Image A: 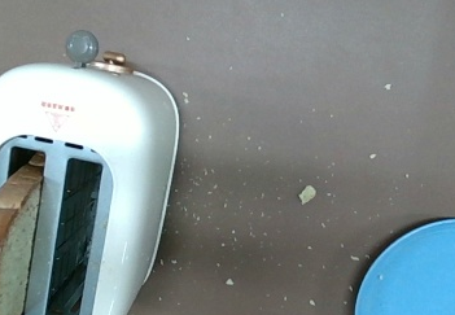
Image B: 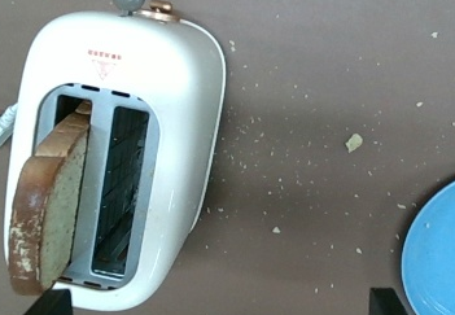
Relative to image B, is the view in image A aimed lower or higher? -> higher
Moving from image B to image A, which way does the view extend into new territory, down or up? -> up
